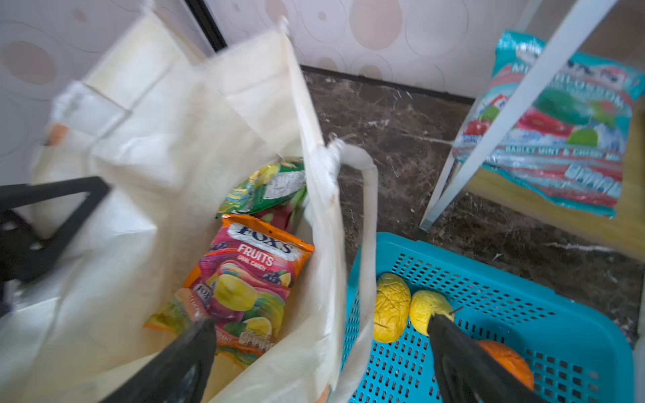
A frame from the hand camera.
Along the camera's axes, how far is it from the blue basket at <523, 289> to the orange snack packet at <251, 275> in each of left/right, up/down and forward/back? Measure in inches. Roughly is fine.
left 12, up 0, forward 1

In this photo, would you say the grocery bag at <146, 146> is down or up from the blue basket at <523, 289>?
up

Does the grocery bag at <146, 146> sit left of your fingertips?
Yep

